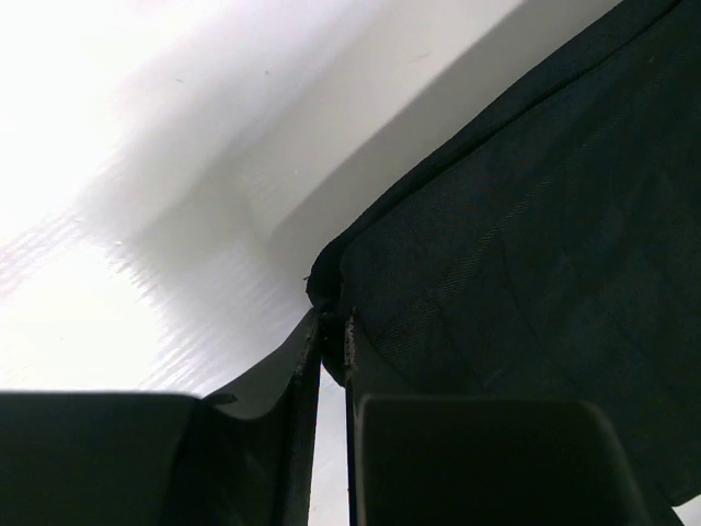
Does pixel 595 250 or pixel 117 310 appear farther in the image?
pixel 595 250

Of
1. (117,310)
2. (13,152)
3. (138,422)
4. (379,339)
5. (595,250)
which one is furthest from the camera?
(595,250)

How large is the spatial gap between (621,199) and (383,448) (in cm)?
26.8

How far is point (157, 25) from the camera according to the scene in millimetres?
172

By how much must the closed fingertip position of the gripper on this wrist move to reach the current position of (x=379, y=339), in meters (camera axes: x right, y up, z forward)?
(0.020, -0.019, 0.063)

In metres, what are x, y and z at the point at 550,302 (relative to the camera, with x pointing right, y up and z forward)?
(0.113, -0.020, 0.243)

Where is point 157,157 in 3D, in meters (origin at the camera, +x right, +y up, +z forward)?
(-0.082, 0.047, 0.182)

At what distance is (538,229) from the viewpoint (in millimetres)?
232

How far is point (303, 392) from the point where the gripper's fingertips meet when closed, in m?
0.071

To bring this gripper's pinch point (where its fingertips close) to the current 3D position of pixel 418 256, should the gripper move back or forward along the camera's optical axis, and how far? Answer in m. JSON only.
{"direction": "forward", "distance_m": 0.068}

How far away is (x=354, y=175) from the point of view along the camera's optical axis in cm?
21.2

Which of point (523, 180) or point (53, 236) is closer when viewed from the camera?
point (53, 236)

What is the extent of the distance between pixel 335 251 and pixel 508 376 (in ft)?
0.404

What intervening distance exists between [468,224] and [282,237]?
0.095 metres

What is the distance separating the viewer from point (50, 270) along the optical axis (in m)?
0.177

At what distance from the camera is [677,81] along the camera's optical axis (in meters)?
0.234

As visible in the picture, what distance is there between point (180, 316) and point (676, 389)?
0.325 meters

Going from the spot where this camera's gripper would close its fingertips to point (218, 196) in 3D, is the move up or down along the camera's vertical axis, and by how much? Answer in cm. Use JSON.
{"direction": "up", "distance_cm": 4.8}

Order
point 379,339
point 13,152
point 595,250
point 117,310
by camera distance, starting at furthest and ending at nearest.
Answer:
point 595,250
point 379,339
point 117,310
point 13,152

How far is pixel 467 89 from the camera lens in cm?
22.3

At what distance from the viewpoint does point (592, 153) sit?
0.234 metres

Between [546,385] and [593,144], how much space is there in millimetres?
139

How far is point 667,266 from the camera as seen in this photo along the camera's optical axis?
267 millimetres

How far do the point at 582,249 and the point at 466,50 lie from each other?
12.7cm

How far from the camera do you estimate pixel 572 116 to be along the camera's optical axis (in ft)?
0.743

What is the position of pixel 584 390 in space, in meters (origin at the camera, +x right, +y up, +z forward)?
(0.147, -0.077, 0.267)

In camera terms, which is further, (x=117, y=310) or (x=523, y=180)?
(x=523, y=180)
